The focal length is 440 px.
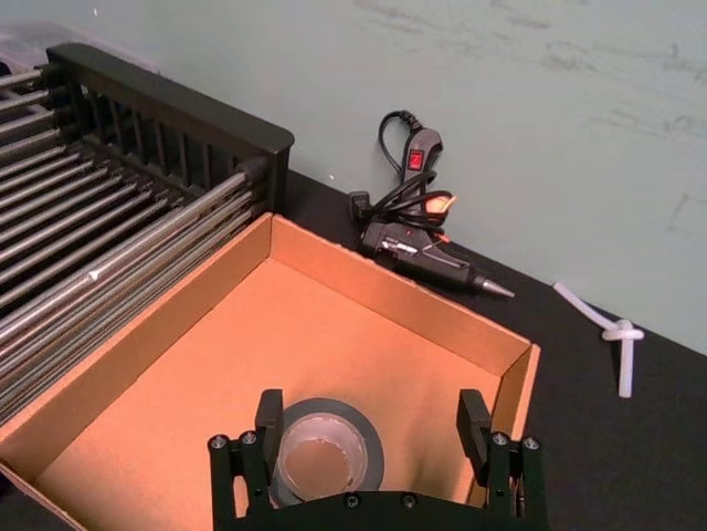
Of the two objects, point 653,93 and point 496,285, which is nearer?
point 653,93

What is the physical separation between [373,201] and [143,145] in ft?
0.650

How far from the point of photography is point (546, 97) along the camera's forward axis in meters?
0.287

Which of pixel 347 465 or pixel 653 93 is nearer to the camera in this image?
pixel 347 465

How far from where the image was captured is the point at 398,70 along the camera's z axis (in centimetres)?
32.4

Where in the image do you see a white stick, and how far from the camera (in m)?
(618, 333), 0.318 m

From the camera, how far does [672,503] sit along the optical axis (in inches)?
9.84

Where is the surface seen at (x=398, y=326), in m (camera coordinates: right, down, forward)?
(0.030, 0.039, 0.307)

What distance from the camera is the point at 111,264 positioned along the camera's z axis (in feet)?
0.657

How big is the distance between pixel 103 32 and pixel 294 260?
346mm

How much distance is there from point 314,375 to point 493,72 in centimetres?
23.3

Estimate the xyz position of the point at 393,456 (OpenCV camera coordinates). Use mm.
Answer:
(21, 102, 240)

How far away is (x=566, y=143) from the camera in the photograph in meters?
0.297

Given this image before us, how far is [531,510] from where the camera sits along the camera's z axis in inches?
5.48

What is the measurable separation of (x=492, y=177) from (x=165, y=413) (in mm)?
277

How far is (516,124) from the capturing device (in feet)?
1.002

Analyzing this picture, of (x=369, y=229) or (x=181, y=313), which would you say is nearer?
(x=181, y=313)

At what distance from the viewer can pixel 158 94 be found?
0.306 m
